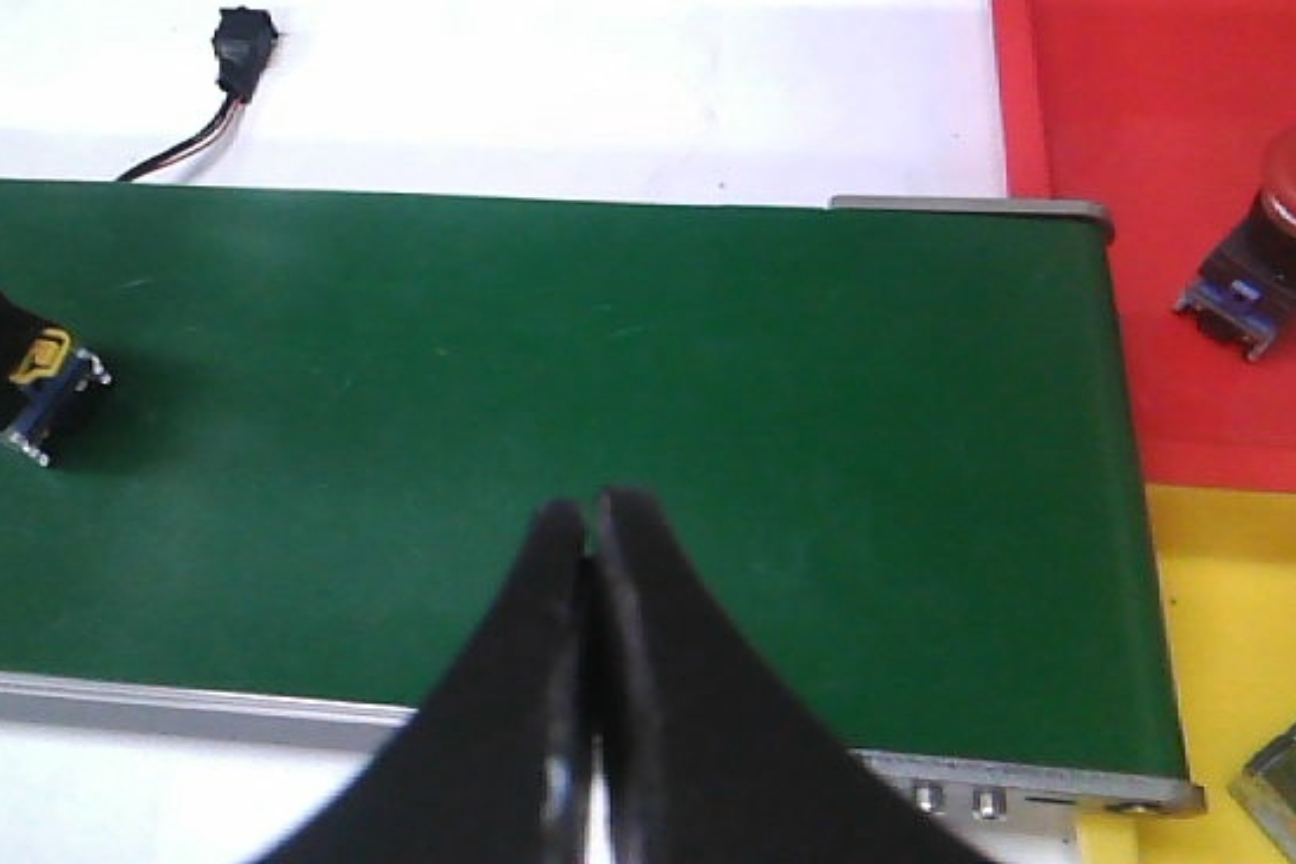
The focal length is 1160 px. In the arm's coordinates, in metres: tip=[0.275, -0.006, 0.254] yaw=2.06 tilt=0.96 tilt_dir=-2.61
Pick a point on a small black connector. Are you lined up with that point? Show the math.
Small black connector: at (246, 43)
Spot straight below the gripper: (664, 853)
Offset right in the picture ≈ -0.155 m
Offset up in the picture ≈ 0.301 m
Picture right, in the arm's axes = (cos(yaw), sin(yaw)) = (cos(2.06), sin(2.06)) = (-0.470, 0.883)
Picture up, in the arm's axes = (-sin(yaw), cos(yaw)) = (-0.883, -0.470)
Move = offset right * picture right + offset up * picture up = -0.155 * (-0.470, 0.883) + 0.301 * (-0.883, -0.470) = (-0.193, -0.278) m
Target = tip + move = (0.275, -0.006) + (-0.193, -0.278) = (0.082, -0.284) m
Distance to move = sqrt((-0.193)^2 + (-0.278)^2) = 0.338 m
Lined up (within 0.02 m)? 0.338 >= 0.02, so no
